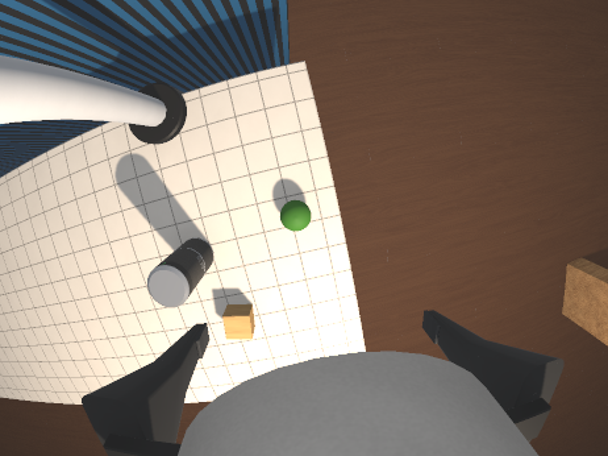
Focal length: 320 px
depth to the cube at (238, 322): 46cm
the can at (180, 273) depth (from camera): 34cm
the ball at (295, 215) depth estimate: 42cm
